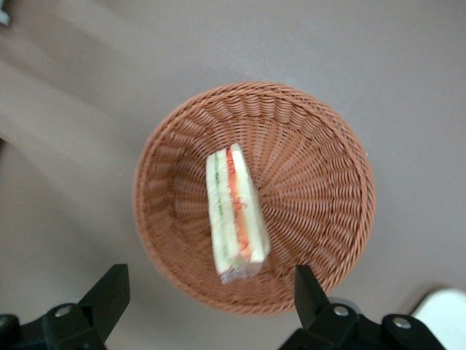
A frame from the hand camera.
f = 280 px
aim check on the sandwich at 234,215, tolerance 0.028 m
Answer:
yes
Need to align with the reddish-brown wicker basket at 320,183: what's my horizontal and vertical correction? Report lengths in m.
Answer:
right by 0.127 m, up by 0.011 m
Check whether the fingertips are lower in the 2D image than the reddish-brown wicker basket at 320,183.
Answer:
yes
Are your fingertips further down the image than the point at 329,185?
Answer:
yes
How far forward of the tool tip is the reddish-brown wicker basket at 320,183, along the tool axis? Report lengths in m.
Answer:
0.214 m
